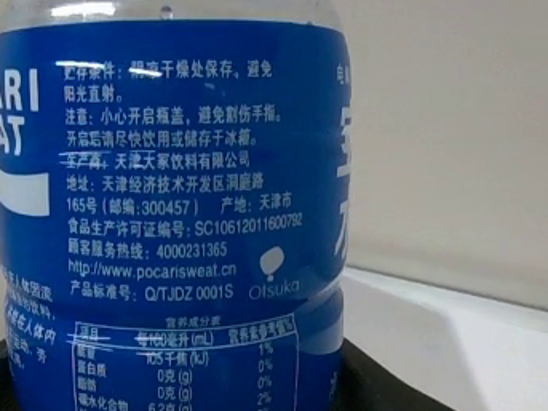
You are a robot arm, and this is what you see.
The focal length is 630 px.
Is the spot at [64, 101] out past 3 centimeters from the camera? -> Yep
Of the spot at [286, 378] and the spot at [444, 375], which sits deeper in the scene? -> The spot at [444, 375]
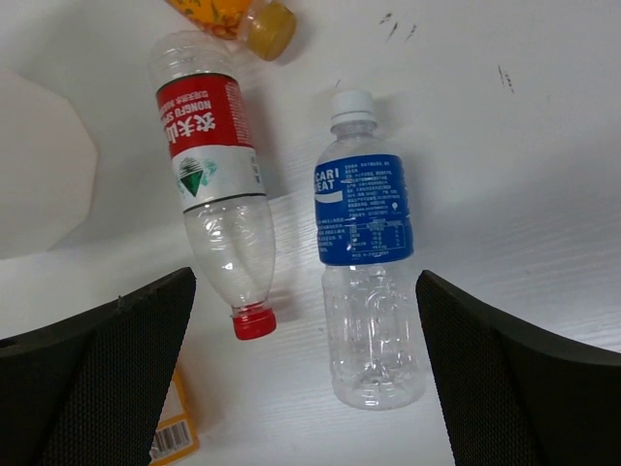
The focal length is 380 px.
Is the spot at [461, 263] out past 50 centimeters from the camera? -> Nope
